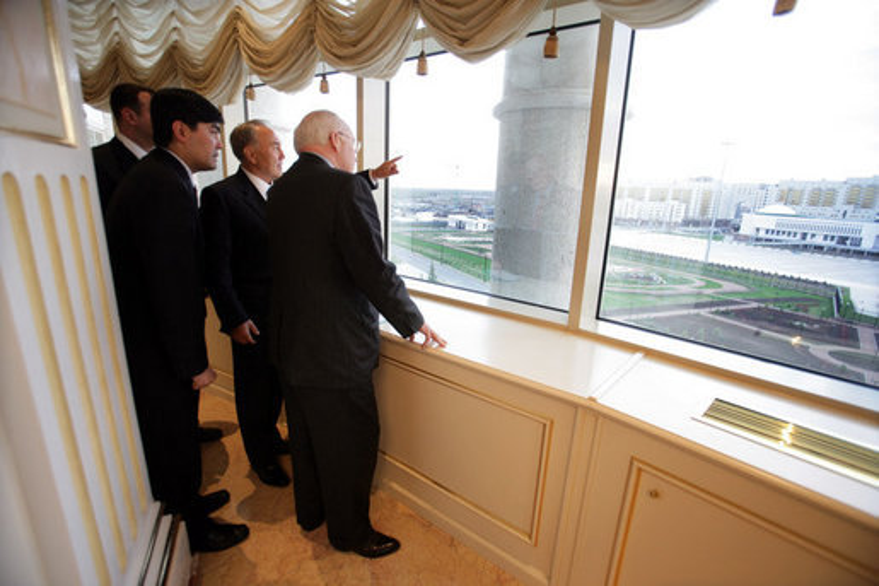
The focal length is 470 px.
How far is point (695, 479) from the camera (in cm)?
132.6
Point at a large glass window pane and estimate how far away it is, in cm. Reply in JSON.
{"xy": [492, 169], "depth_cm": 240.8}
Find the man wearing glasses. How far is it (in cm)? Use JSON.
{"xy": [333, 330], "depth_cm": 167.5}
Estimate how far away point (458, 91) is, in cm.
249.5
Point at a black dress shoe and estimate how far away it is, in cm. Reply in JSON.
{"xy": [215, 535], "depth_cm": 192.7}
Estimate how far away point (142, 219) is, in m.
1.57
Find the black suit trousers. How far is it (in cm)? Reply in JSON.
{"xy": [333, 458], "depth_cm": 179.5}
